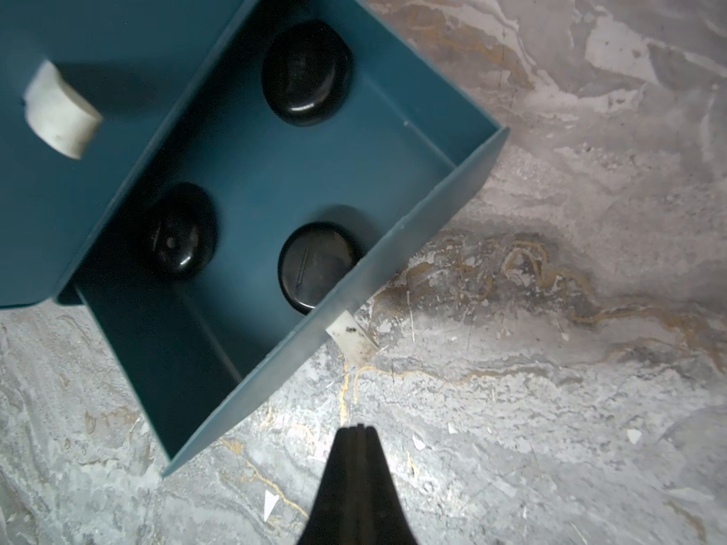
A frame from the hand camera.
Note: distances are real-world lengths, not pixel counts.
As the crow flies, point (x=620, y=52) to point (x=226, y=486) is 0.32 m.
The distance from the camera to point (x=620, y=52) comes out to 0.14 m.
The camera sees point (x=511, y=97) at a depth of 0.15 m.
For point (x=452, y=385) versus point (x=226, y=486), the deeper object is point (x=226, y=486).
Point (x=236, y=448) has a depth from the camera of 0.20 m.
